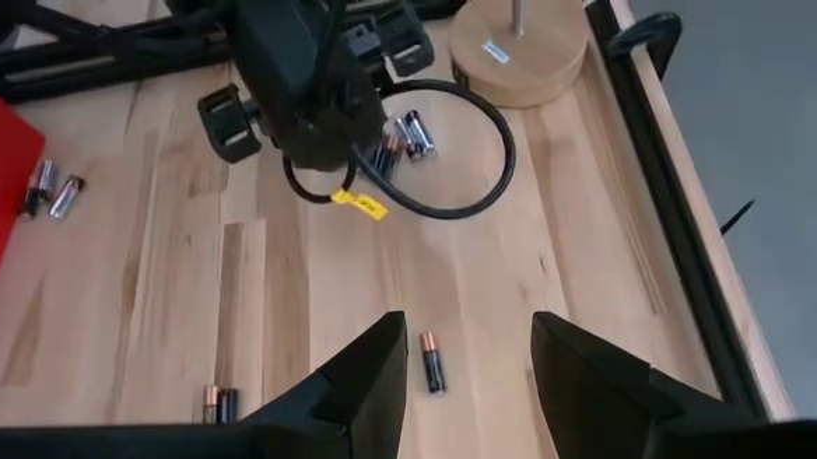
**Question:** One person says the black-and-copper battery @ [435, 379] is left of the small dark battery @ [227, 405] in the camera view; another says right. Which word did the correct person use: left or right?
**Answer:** Right.

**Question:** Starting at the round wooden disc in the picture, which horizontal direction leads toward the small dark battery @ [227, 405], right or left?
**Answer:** Left.

